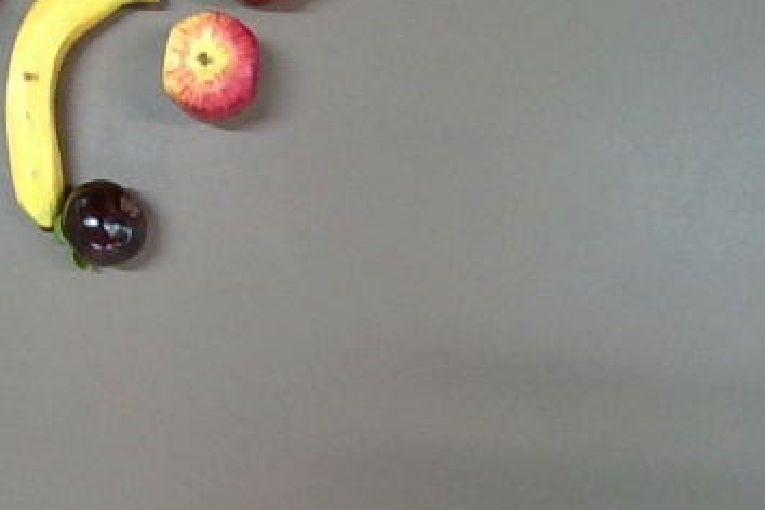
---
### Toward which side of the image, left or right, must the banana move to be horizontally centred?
right

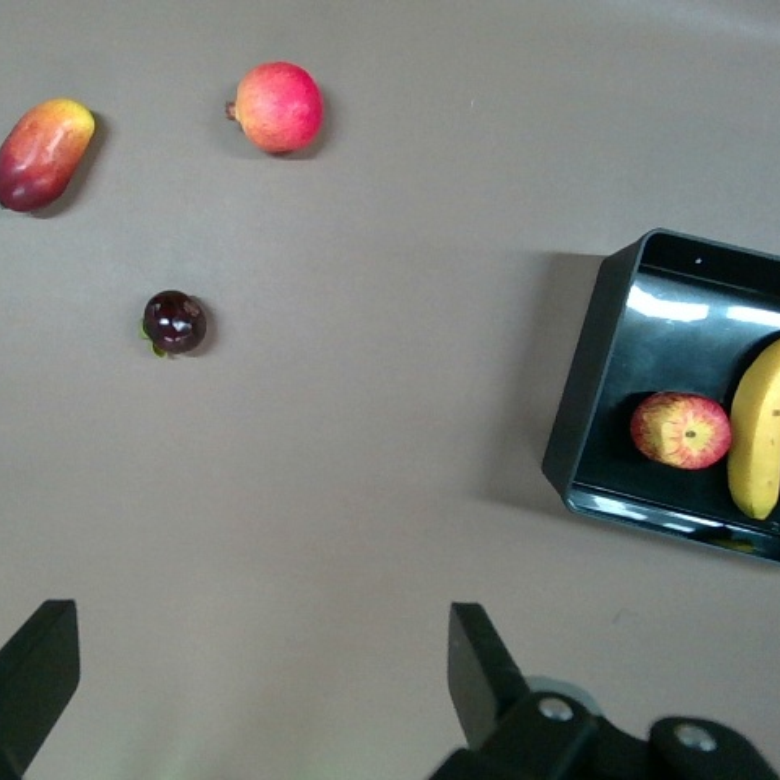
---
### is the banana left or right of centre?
right

